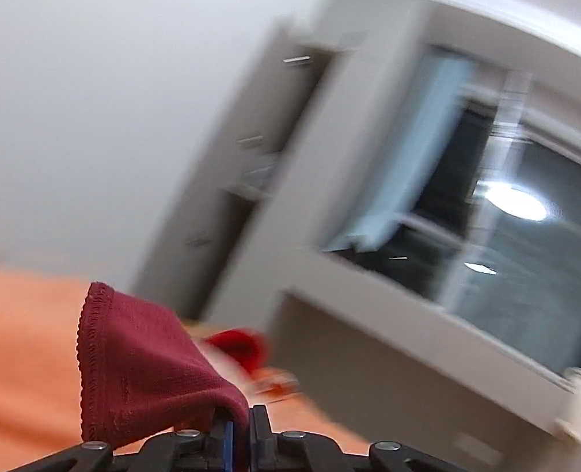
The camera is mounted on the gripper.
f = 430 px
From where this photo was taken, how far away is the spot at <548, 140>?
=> About 2.43m
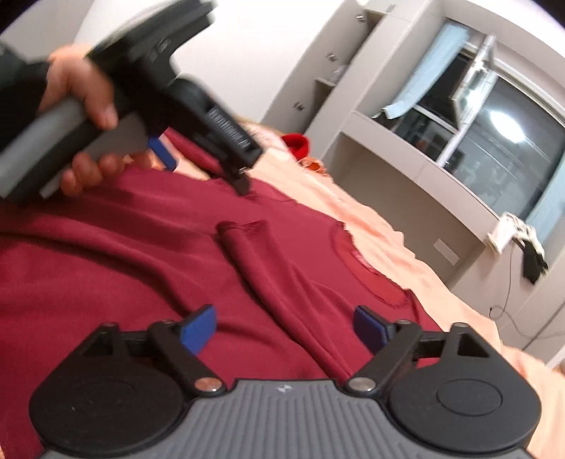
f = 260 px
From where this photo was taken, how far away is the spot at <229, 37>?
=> About 1.37m
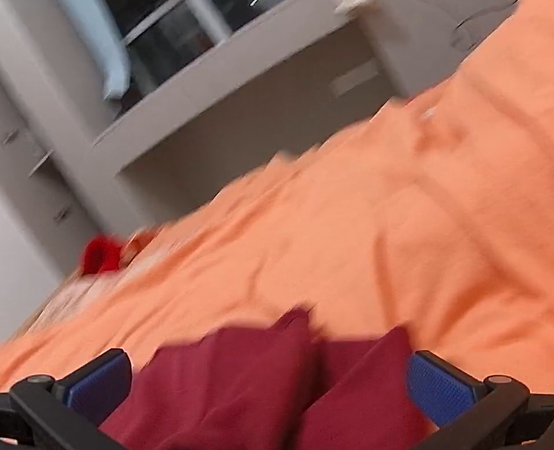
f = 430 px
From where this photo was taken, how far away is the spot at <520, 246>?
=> About 0.25m
